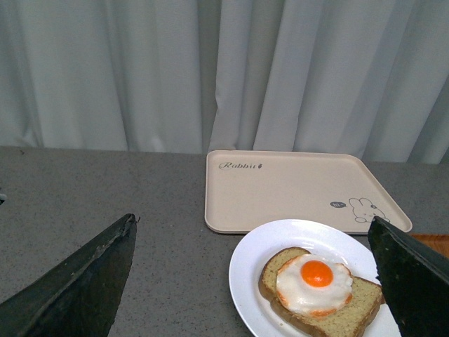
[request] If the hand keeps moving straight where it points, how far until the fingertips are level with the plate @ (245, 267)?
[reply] Something like 193 mm.
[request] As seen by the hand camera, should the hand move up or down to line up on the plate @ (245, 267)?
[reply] In the picture, down.
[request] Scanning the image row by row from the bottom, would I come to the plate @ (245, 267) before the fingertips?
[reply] Yes.
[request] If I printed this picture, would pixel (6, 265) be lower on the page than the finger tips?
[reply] Yes.
